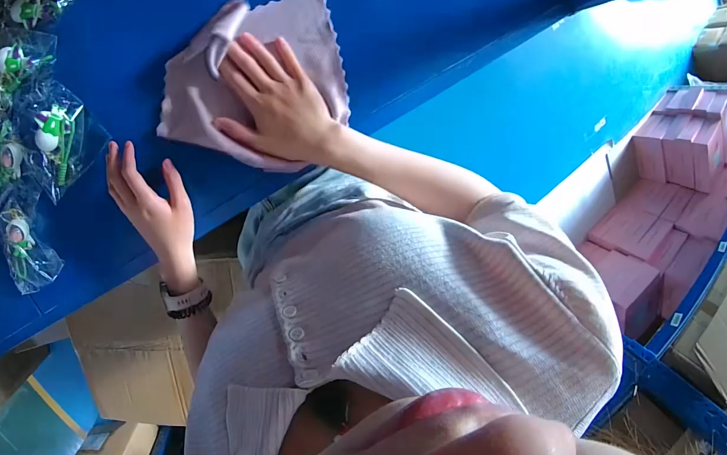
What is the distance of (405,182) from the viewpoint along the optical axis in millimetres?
356

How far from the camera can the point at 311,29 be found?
0.347 metres

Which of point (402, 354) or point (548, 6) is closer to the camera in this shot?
point (402, 354)

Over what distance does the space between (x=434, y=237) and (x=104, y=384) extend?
3.064ft

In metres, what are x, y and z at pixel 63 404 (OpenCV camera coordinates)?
(-1.598, 1.113, 1.356)

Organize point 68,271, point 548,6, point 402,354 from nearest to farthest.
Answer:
point 402,354 → point 68,271 → point 548,6

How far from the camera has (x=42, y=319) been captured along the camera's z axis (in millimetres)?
369

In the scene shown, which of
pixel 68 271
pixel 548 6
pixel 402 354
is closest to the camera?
pixel 402 354

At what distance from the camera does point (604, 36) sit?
5.759 feet

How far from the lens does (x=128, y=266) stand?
0.372 m

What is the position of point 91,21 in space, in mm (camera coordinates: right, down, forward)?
(-326, -248, 296)

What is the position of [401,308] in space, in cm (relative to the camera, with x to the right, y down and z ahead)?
(2.4, 5.0, 21.9)

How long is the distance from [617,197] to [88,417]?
3492 millimetres

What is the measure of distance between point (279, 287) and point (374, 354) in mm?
107

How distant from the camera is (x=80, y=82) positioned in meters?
0.315

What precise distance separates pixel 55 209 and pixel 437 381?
453mm

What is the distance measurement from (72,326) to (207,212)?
0.648 m

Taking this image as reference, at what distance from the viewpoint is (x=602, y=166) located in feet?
6.026

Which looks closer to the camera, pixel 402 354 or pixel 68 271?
pixel 402 354

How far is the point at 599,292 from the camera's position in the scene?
0.205m

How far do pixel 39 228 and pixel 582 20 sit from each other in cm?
264.1

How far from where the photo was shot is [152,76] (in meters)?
0.349
